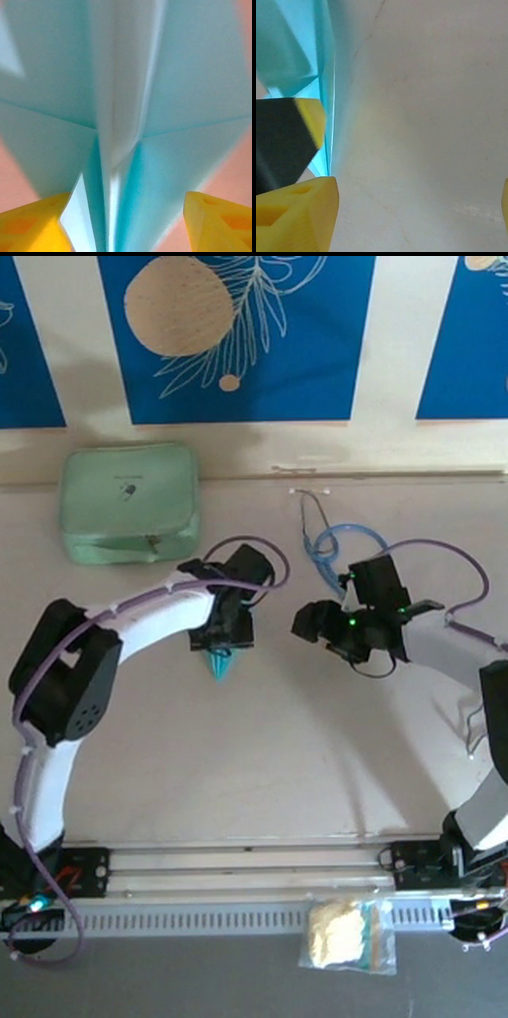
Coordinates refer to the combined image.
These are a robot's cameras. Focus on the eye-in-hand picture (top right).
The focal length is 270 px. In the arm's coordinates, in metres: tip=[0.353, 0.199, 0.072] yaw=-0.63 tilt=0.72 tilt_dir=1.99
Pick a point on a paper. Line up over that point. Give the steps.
Paper: at (269, 13)
Going straight down, the gripper lands at: (488, 147)
Error right in the image ≈ -0.150 m
Error up in the image ≈ 0.078 m
Image right, in the arm's axes = (cos(yaw), sin(yaw)) = (cos(-0.63), sin(-0.63)) = (0.808, -0.589)
Image up, in the arm's axes = (-sin(yaw), cos(yaw)) = (0.589, 0.808)
Move = error right · image right + error up · image up = -0.150 · (0.808, -0.589) + 0.078 · (0.589, 0.808) = (-0.075, 0.151) m
Target = tip + move = (0.353, 0.199) + (-0.075, 0.151) = (0.278, 0.350) m
Length of the move = √((-0.075)² + 0.151²) = 0.169 m
Lined up to begin with (within 0.02 m)? 0.169 ≥ 0.02, so no
